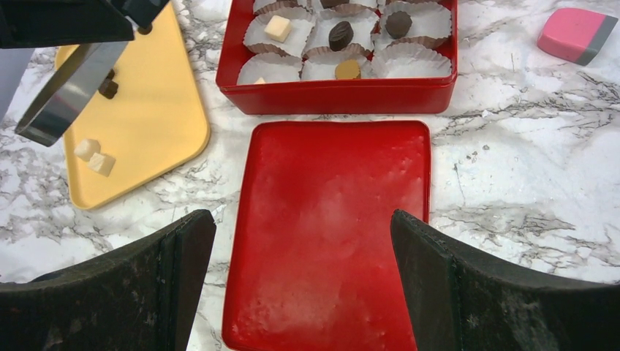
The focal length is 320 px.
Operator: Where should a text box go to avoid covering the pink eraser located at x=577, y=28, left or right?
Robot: left
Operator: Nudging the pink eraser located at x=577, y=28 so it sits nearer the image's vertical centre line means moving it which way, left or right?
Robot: left
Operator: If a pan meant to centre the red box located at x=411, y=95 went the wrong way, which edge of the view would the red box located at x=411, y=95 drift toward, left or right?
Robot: right
